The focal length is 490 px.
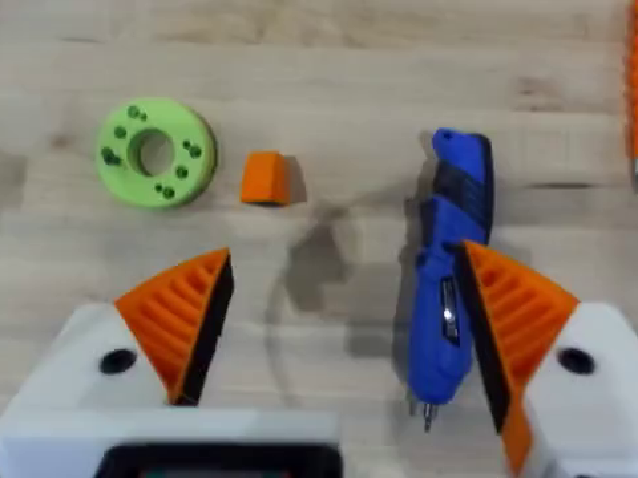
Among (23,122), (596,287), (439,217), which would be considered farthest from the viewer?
(23,122)

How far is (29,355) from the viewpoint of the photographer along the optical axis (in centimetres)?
41.0

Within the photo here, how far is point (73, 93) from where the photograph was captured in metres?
0.40

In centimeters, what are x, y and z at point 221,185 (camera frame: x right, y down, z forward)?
(-7.9, -4.4, 39.4)

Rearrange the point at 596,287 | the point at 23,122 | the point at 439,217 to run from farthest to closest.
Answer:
the point at 23,122
the point at 596,287
the point at 439,217

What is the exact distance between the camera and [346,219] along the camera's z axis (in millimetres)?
388

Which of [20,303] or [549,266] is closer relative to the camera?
[549,266]

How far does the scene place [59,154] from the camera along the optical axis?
1.323ft

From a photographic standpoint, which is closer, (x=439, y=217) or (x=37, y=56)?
(x=439, y=217)

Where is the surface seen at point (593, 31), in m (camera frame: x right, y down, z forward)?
(0.215, -0.163, 0.372)

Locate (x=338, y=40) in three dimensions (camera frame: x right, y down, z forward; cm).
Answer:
(1.5, -15.9, 38.6)

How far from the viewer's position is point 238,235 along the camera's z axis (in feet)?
1.29

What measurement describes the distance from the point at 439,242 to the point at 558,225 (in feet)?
0.35

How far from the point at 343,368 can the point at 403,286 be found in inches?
3.22

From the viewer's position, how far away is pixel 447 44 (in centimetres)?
38.0

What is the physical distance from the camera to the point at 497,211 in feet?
1.25

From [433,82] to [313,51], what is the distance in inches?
3.92

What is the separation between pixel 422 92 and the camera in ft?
1.25

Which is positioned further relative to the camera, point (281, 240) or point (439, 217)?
point (281, 240)

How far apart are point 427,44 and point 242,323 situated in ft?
0.88

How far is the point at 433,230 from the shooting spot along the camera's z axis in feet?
1.15

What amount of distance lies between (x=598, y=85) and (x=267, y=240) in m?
0.29

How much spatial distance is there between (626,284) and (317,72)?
0.971ft
